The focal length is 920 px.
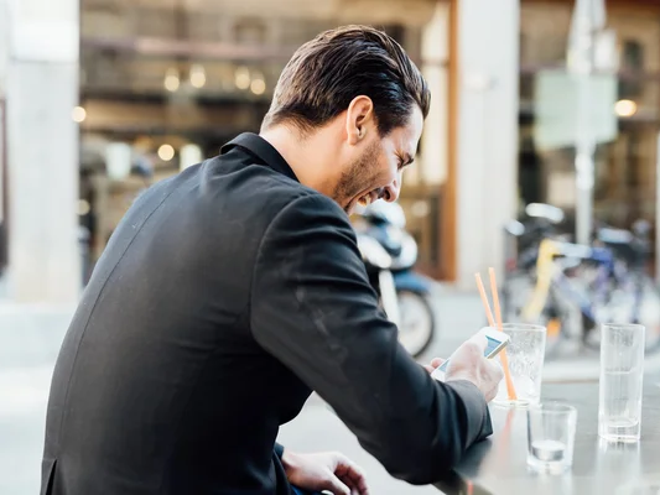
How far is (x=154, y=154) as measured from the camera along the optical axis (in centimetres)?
1263

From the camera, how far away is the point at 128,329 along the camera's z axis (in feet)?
4.50

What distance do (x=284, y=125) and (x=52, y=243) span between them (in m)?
10.4

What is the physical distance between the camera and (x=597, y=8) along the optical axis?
9.76 meters

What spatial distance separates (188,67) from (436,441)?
11.9 metres

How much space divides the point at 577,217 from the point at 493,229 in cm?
183

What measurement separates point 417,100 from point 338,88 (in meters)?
0.16

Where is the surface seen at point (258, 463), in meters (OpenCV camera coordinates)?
(-0.11, 0.33, 1.39)

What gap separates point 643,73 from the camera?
1462cm

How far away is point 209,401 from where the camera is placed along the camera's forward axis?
131 cm

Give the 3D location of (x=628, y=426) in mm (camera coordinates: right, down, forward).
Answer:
(523, 313, 1603)

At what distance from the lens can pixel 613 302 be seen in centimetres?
772

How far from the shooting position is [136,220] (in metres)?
1.52

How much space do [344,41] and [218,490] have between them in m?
0.75

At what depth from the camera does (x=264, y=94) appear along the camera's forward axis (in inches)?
509

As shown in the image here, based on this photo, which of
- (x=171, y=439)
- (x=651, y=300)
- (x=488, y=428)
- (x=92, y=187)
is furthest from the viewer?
(x=92, y=187)

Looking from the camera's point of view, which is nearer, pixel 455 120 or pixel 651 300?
pixel 651 300

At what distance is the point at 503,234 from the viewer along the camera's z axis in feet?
41.2

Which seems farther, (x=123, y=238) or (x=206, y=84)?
(x=206, y=84)

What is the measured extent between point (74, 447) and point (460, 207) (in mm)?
11781

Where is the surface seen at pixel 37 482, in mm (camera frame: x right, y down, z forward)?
(-1303, 1047, 4115)

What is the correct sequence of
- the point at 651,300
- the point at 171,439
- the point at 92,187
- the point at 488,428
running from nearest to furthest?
1. the point at 171,439
2. the point at 488,428
3. the point at 651,300
4. the point at 92,187

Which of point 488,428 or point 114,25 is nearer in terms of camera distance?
point 488,428
